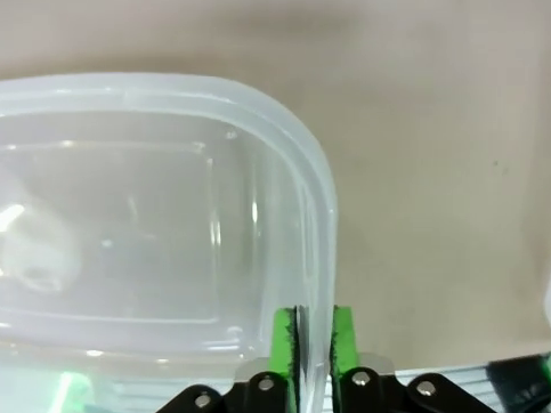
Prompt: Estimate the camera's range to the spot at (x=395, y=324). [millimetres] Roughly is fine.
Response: 248 mm

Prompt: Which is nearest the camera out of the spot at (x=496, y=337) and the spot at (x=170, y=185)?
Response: The spot at (x=170, y=185)

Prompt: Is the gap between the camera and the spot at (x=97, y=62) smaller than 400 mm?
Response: Yes

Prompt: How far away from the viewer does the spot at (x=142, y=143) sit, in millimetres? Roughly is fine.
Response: 190 mm

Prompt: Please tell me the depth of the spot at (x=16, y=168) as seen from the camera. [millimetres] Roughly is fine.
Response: 198 mm

